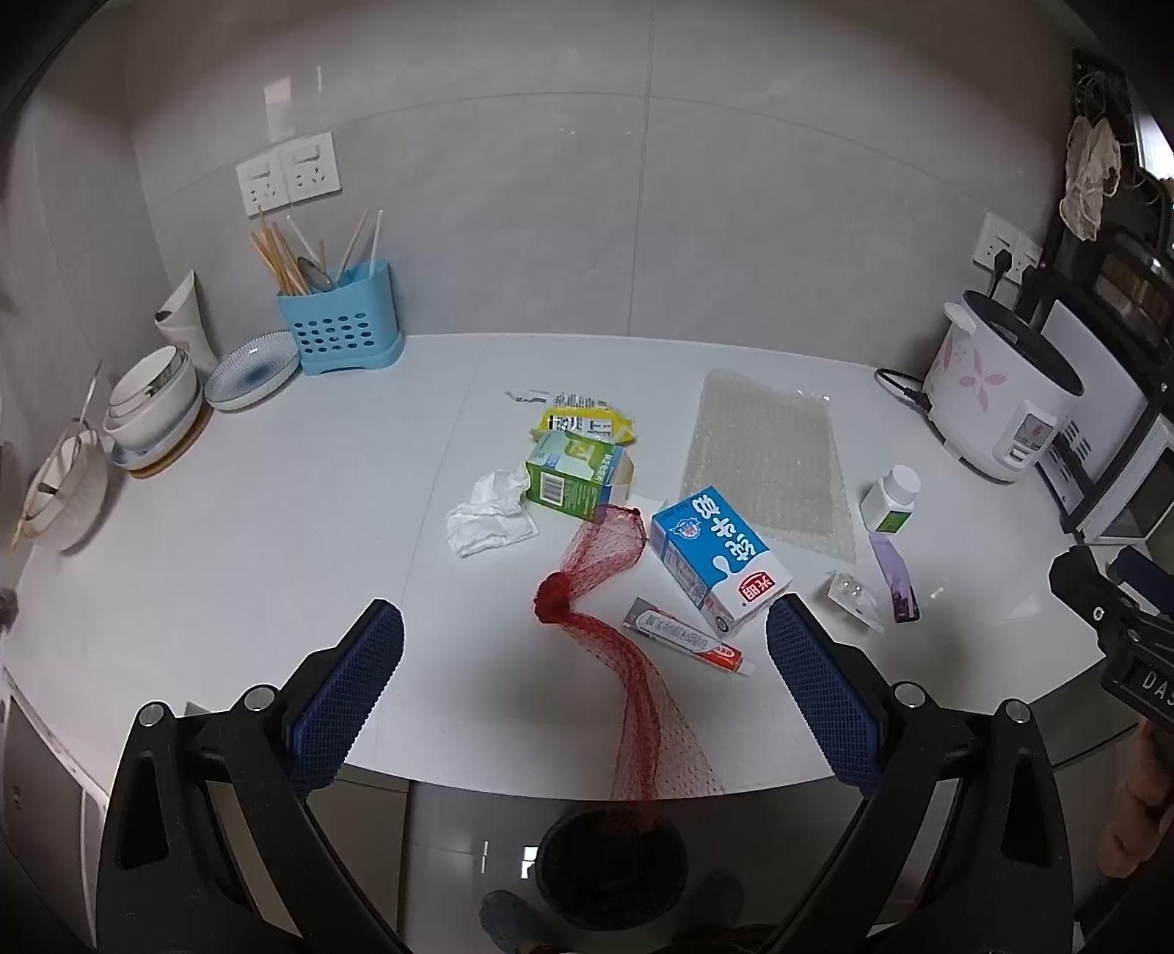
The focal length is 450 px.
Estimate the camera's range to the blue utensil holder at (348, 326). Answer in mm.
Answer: Looks like 507 millimetres.
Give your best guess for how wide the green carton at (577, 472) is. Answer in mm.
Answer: Just about 89 millimetres.
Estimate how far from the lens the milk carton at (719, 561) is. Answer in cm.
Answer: 33.0 centimetres from the camera.
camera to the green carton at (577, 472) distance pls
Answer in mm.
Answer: Its depth is about 376 millimetres.
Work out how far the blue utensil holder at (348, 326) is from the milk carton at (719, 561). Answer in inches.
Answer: About 20.4 inches.
